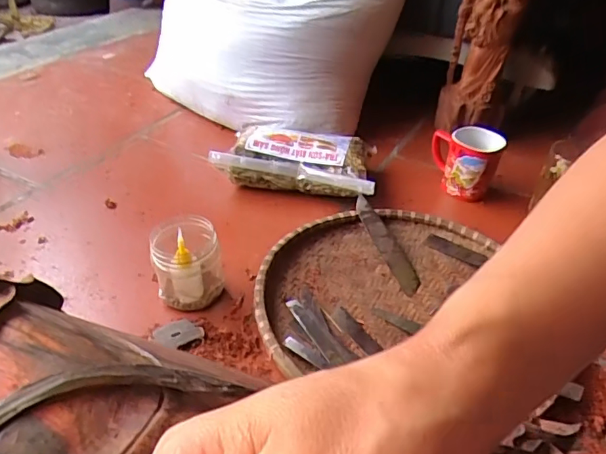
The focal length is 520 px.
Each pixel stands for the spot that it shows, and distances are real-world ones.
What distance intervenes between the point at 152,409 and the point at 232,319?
0.358m

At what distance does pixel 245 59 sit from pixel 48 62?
597 millimetres

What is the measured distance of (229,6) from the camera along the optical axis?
88.4cm

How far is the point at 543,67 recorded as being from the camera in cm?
89.9

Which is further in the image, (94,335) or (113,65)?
(113,65)

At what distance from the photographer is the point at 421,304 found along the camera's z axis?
1.987 ft

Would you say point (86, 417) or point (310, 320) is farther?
point (310, 320)

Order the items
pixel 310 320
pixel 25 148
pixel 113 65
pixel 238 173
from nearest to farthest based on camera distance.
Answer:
pixel 310 320 < pixel 238 173 < pixel 25 148 < pixel 113 65

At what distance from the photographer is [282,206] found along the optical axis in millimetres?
761

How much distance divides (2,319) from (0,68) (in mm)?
1148

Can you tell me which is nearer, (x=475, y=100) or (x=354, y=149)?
(x=354, y=149)

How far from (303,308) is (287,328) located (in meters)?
0.033

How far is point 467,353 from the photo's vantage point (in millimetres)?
156

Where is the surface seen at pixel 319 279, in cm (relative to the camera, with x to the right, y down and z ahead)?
(2.0, 6.4, 63.4)

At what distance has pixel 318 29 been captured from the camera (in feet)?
2.773

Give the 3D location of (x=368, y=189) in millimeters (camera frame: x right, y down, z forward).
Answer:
(90, -51, 717)

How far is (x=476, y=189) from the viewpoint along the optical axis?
76.6 centimetres

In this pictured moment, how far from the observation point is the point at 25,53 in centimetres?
123.9

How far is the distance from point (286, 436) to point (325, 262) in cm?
53.1

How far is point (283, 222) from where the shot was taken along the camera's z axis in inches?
29.49

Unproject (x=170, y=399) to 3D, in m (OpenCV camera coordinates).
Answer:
(-0.057, 0.075, 0.226)

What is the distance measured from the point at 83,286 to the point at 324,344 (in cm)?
29.4

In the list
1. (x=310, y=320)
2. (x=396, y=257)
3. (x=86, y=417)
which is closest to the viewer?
(x=86, y=417)
